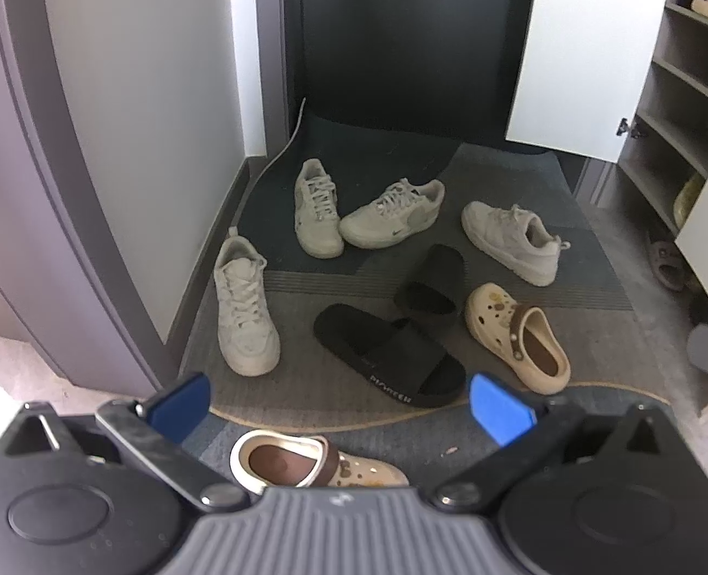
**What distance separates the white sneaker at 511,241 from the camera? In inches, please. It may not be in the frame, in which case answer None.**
approximately 34.0 inches

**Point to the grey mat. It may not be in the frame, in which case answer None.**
537,182

